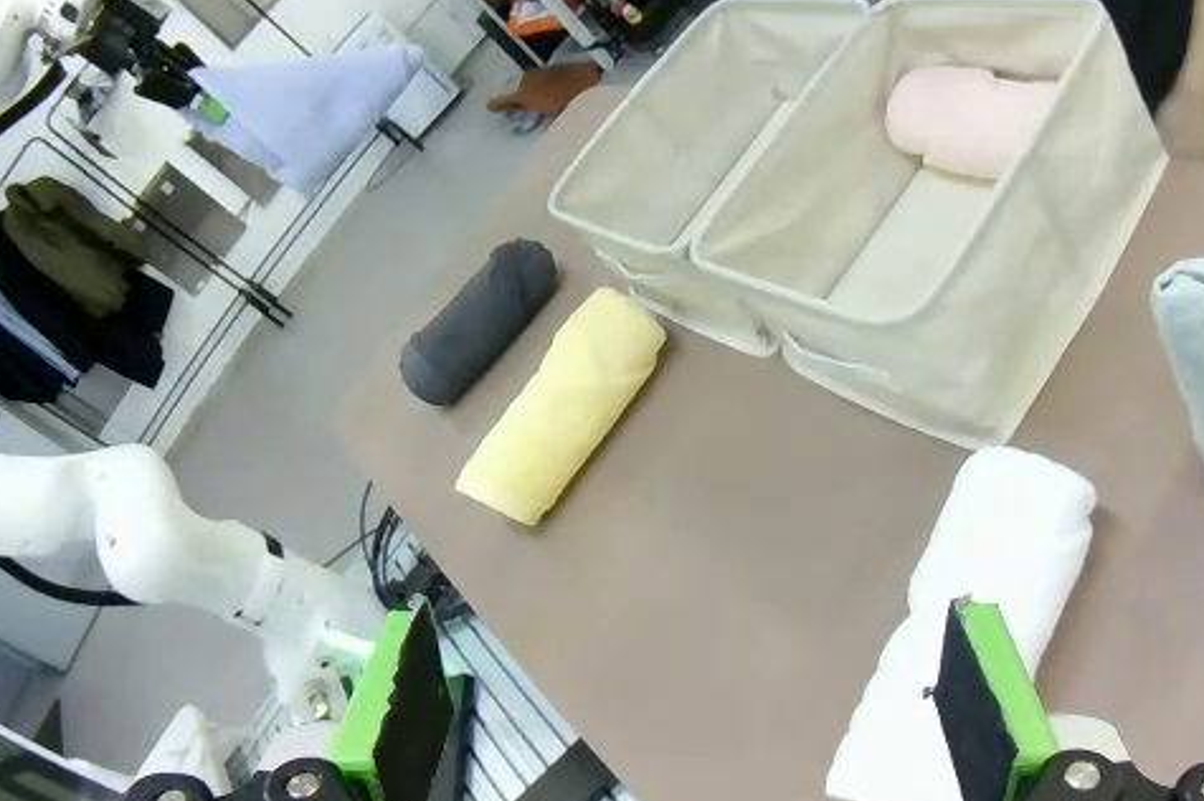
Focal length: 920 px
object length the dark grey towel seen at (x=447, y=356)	21.0 cm.
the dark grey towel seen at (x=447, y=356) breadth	7.7 cm.
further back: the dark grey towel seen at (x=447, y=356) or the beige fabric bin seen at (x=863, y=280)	The dark grey towel.
